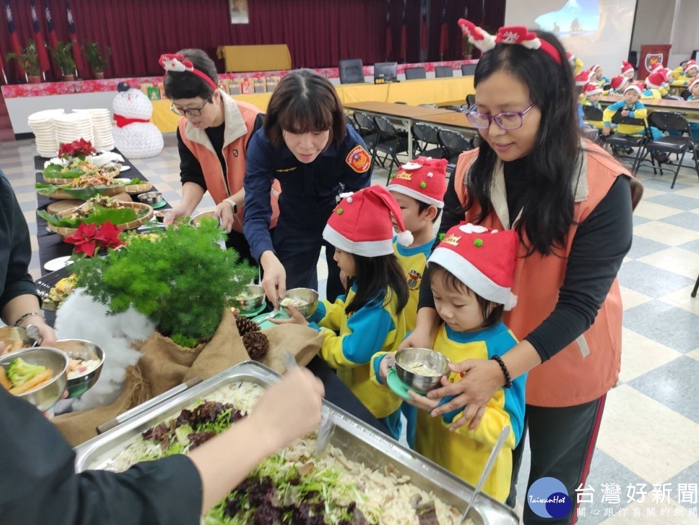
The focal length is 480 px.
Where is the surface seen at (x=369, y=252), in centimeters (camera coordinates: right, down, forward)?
(6, -3, 137)

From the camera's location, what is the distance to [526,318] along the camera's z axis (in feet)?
3.71

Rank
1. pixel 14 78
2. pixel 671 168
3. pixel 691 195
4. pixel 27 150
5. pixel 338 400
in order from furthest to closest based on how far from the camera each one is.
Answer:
pixel 14 78 > pixel 27 150 > pixel 671 168 > pixel 691 195 > pixel 338 400

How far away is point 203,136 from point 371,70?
11234 mm

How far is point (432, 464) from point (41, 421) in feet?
2.04

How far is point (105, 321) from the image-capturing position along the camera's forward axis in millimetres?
1097

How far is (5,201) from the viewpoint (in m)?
1.20

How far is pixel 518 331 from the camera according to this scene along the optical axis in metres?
1.15

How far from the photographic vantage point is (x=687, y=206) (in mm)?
4625

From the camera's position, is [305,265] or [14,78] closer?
[305,265]

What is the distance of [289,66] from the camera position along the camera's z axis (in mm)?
11946

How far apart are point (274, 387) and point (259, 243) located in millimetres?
1091

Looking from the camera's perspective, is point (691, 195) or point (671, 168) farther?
point (671, 168)

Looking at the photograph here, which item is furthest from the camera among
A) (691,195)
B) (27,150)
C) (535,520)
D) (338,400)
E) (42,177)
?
(27,150)

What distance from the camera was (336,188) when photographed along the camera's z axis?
1905 millimetres

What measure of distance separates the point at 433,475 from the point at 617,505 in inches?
47.0

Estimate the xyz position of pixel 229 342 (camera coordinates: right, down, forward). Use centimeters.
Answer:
(-29, 19, 114)

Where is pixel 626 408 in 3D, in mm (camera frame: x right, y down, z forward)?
(1208, 635, 2074)

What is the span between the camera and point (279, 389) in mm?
660

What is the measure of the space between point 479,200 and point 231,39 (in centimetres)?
1236

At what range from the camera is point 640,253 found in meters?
3.66

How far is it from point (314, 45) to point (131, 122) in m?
7.85

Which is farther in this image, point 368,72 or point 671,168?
point 368,72
